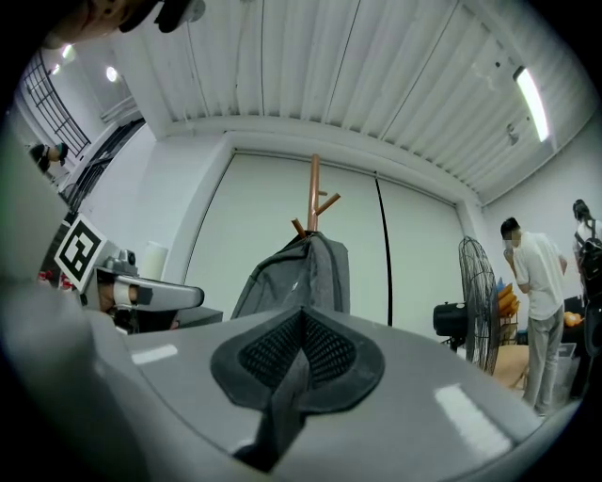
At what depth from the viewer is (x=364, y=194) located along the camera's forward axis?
143.7 cm

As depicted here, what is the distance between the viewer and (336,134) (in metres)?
1.386

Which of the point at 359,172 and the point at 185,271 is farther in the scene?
the point at 359,172

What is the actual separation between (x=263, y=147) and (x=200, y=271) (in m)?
1.443

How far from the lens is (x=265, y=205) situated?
124.5 centimetres

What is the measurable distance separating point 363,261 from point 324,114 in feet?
5.265

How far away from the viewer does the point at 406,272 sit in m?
1.154

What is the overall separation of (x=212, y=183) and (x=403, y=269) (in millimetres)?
2019

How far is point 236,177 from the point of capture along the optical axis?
1.341 meters

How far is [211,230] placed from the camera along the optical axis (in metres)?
1.112

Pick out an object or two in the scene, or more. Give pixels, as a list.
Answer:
- backpack (306, 274)

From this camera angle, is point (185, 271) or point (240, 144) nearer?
point (185, 271)

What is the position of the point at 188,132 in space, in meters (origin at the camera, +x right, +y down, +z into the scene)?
(-1.515, -1.416, 1.319)

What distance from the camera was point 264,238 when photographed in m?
1.131

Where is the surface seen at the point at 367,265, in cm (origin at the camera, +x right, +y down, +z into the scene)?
(55.5, 23.6, 113.9)

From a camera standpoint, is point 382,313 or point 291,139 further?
point 291,139

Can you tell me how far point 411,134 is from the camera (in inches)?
49.05

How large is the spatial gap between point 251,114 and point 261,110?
0.513 feet
